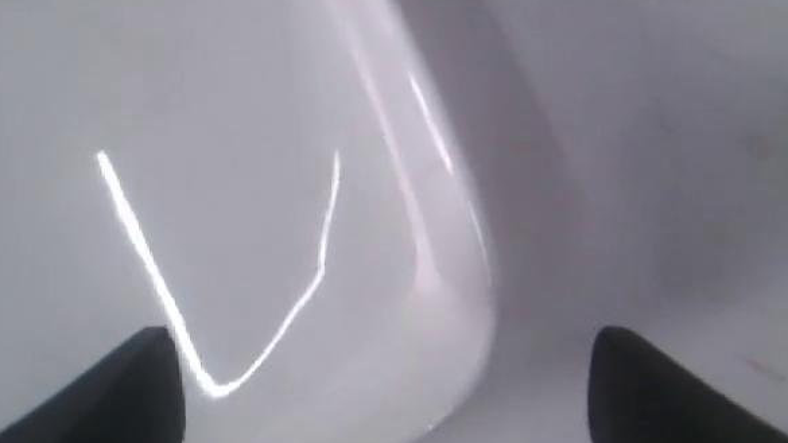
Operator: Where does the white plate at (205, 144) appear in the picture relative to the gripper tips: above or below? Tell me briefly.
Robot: In the picture, the white plate at (205, 144) is above the gripper tips.
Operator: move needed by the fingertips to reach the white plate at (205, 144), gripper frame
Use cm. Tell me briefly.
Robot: Looks like 5cm left, 3cm up and 8cm forward.
